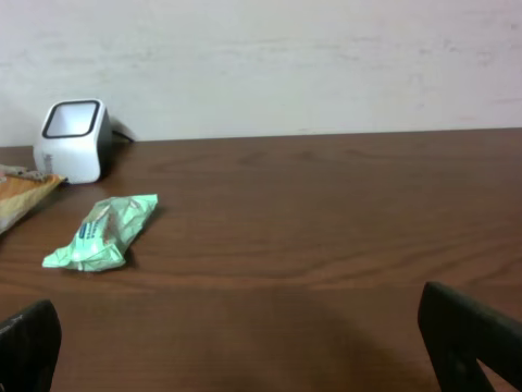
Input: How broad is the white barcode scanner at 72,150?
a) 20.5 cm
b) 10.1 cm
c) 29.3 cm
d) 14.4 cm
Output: b
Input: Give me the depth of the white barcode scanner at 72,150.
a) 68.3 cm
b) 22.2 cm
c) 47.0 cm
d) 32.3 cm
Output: c
